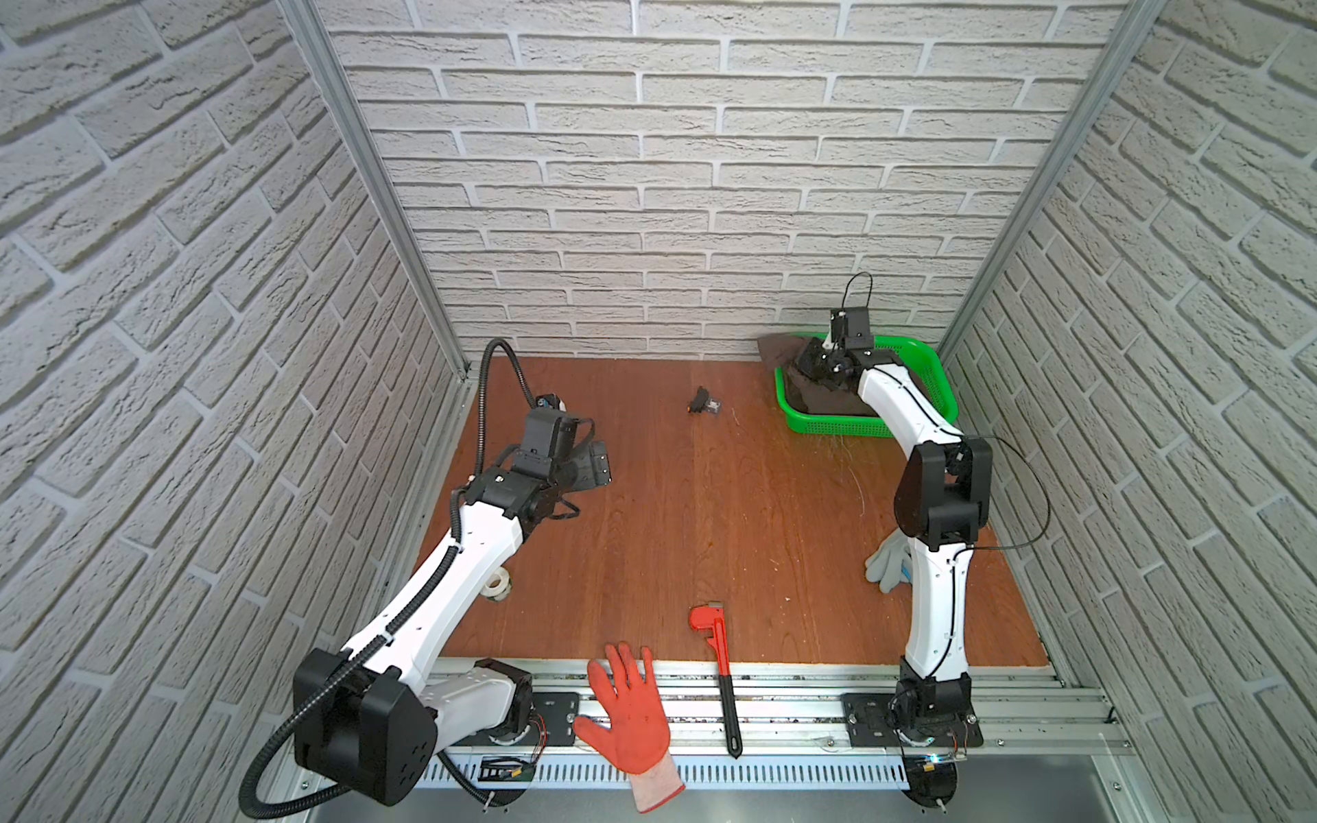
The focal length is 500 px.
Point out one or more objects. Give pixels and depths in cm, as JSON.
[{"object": "small black metal object", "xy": [702, 402], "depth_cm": 114.7}]
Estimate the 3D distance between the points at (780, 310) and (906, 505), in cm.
64.2
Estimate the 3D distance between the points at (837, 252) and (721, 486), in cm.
55.2
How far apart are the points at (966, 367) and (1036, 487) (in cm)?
34.8
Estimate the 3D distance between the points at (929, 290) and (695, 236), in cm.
54.8
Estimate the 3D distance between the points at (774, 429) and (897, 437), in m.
0.446
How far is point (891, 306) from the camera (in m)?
1.163
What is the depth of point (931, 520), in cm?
61.4
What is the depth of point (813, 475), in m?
1.054
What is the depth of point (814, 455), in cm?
108.4
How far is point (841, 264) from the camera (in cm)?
107.4
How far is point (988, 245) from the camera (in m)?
1.035
